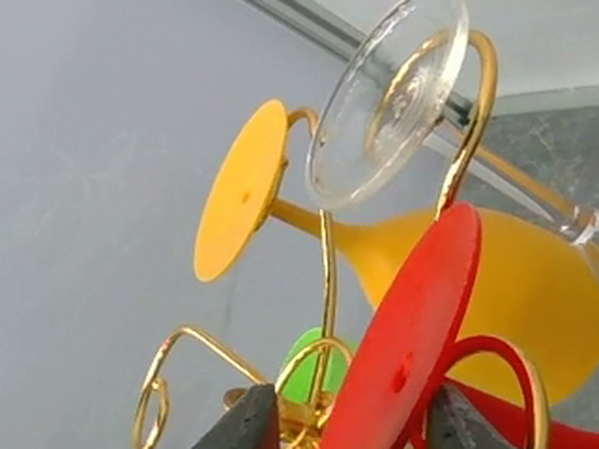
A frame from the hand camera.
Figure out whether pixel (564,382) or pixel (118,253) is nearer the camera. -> Pixel (564,382)
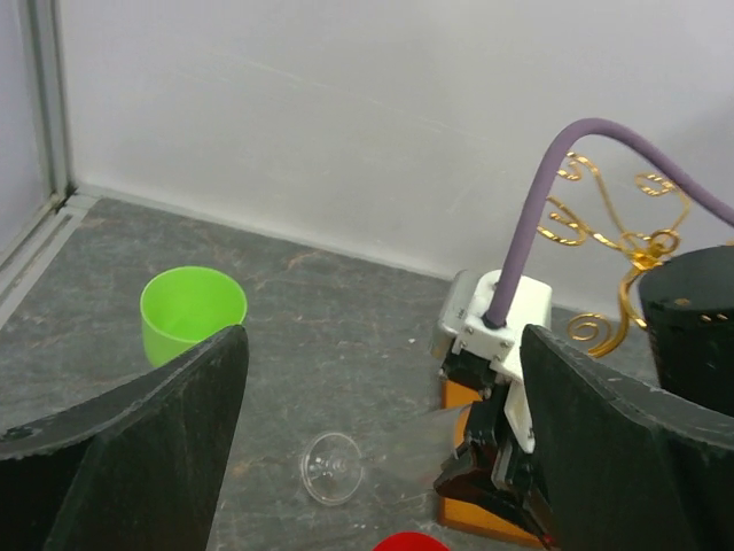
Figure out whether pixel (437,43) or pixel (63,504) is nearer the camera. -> Pixel (63,504)
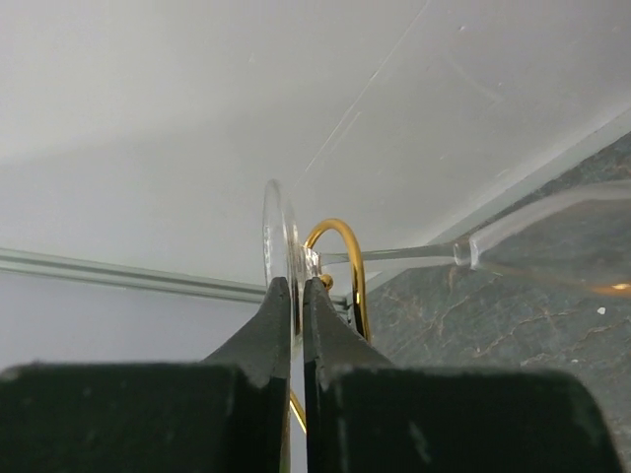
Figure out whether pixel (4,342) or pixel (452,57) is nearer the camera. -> Pixel (452,57)
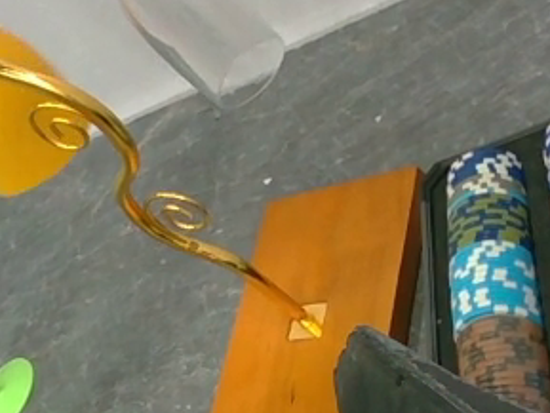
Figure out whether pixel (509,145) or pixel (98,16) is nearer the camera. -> Pixel (509,145)
